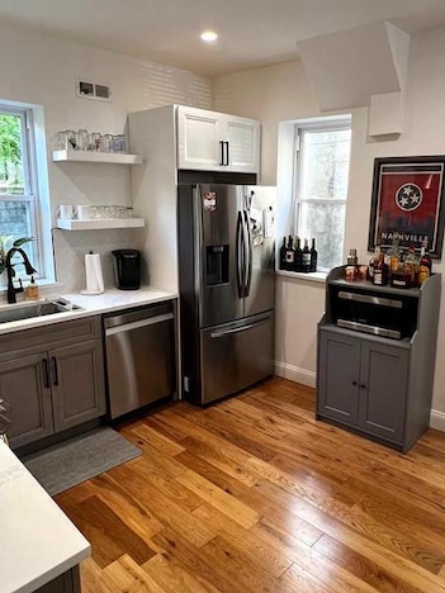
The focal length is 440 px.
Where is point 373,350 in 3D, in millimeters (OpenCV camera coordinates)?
(1023, 357, 2944)

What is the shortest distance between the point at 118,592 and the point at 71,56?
11.1ft

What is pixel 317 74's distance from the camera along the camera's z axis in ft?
10.5

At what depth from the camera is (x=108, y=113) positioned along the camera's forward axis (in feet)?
11.6

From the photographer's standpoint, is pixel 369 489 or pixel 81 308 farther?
pixel 81 308

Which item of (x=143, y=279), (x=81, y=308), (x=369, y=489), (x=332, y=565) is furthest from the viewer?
(x=143, y=279)

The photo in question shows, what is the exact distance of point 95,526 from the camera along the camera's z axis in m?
2.37

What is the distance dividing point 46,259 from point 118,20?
175 cm

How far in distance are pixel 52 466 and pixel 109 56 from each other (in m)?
3.03

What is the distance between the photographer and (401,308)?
9.58 feet

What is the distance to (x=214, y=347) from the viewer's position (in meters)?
3.53

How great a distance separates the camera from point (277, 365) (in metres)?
4.19

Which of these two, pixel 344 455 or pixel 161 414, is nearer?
pixel 344 455

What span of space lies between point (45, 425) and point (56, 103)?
227 cm

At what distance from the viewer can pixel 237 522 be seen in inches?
92.8

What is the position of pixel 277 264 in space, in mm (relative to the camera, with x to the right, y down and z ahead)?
(508, -304, 4008)

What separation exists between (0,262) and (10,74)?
4.23ft

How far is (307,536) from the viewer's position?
224 cm

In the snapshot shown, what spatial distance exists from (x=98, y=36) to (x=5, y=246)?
1642 millimetres

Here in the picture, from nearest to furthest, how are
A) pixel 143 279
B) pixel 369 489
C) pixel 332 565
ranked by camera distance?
pixel 332 565, pixel 369 489, pixel 143 279

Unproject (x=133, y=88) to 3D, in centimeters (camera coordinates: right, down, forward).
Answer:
(-73, -174, 365)

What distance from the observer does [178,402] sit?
146 inches

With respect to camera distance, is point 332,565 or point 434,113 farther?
point 434,113
